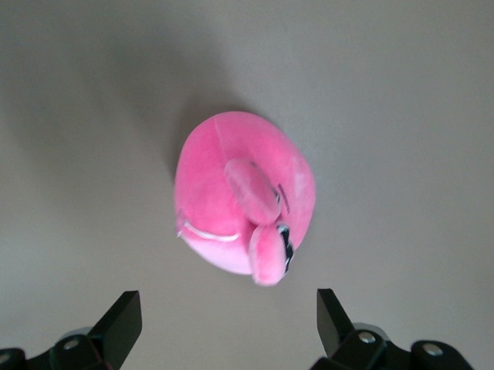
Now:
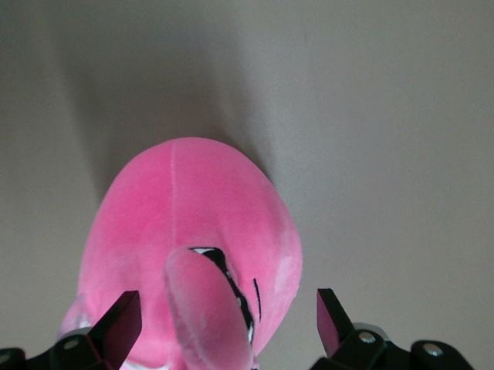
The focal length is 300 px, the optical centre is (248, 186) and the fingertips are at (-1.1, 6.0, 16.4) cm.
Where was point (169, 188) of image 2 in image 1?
[218, 138]
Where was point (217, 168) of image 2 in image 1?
[244, 125]
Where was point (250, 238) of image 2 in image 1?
[271, 159]
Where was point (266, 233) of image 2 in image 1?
[281, 156]
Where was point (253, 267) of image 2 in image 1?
[277, 176]
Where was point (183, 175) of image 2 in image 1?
[224, 130]
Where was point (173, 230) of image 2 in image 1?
[225, 159]
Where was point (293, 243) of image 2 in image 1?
[303, 165]
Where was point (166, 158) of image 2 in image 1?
[212, 124]
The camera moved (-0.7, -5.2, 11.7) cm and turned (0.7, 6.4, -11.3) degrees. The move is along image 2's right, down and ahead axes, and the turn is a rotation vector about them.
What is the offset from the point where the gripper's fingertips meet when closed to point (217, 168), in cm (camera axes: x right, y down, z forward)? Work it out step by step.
Match in image 1: (244, 125)
Lens distortion: small
With the camera's turn undone = (244, 125) rotated by (-0.7, -6.4, 11.3) degrees = (222, 126)
Parallax in y = 126 − 168 = -42 px
Pixels from centre = 126 − 186 = -60 px
Depth = (focal length × move down − pixels from centre × move ahead) ÷ parallax = (300 × (-5.2) − (-60) × 11.7) ÷ (-42) = (-1560 − (-702)) ÷ (-42) = -858 ÷ (-42) = 20.4 cm
Right of the camera = (x − centre x) × depth ÷ focal length = (217 − 248) × 20.4 ÷ 300 = -2.1 cm
Down from the camera = (y − centre y) × depth ÷ focal length = (168 − 186) × 20.4 ÷ 300 = -1.2 cm
From the fingertips = (right, down, depth) − fingertips = (-2.1, -1.2, 20.4) − (-1.1, 6.0, 16.4) = (-1.0, -7.2, 4.0) cm
Between the fingers? no
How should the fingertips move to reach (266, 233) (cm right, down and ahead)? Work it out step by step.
Match in image 1: (281, 156)
Lens distortion: small
With the camera's turn undone = (281, 156) rotated by (-0.7, -6.4, 11.3) degrees = (252, 164)
Parallax in y = 164 − 233 = -69 px
Pixels from centre = 164 − 186 = -22 px
Depth = (focal length × move down − pixels from centre × move ahead) ÷ parallax = (300 × (-5.2) − (-22) × 11.7) ÷ (-69) = (-1560 − (-257.4)) ÷ (-69) = -1302.6 ÷ (-69) = 18.9 cm
Right of the camera = (x − centre x) × depth ÷ focal length = (266 − 248) × 18.9 ÷ 300 = 1.1 cm
Down from the camera = (y − centre y) × depth ÷ focal length = (233 − 186) × 18.9 ÷ 300 = 3.0 cm
From the fingertips = (right, down, depth) − fingertips = (1.1, 3.0, 18.9) − (-1.1, 6.0, 16.4) = (2.2, -3.0, 2.5) cm
Between the fingers? no
